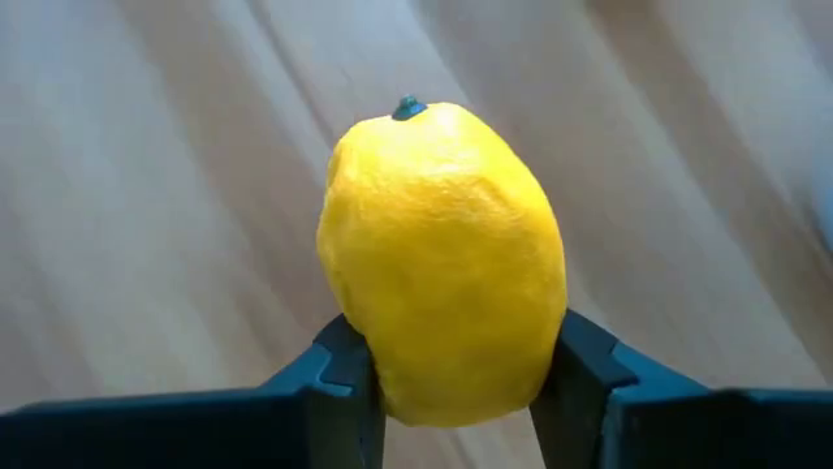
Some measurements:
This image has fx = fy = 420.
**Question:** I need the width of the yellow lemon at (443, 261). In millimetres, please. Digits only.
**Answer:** 42

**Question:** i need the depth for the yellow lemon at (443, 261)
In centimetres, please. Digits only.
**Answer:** 7.0

